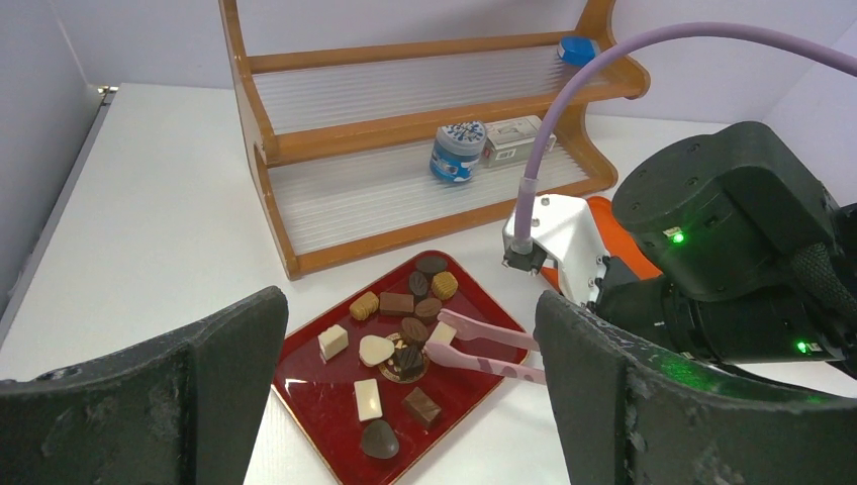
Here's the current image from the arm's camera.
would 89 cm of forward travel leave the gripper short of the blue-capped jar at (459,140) no
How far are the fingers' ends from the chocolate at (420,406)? Roughly 29.0 cm.
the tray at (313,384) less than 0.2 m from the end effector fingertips no
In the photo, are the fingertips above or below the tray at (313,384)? Above.
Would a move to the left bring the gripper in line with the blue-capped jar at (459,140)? no
